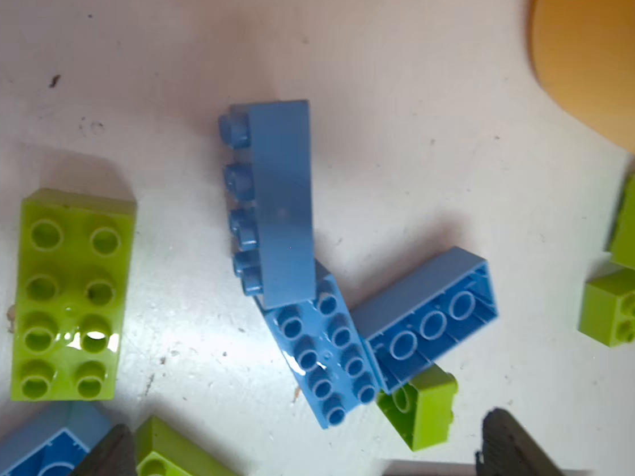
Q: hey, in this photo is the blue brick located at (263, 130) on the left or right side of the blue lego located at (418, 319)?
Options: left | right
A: left
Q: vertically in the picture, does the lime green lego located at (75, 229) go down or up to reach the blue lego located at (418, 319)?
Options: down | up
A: down
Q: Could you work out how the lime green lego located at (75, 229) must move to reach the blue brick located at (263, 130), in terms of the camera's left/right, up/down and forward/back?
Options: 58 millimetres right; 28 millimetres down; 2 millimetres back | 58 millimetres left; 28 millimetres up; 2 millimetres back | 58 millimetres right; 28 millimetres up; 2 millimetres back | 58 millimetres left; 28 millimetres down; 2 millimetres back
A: 58 millimetres right; 28 millimetres up; 2 millimetres back
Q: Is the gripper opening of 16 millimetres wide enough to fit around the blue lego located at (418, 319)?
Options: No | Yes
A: No
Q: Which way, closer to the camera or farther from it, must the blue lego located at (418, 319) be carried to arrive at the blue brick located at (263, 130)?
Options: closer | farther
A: closer
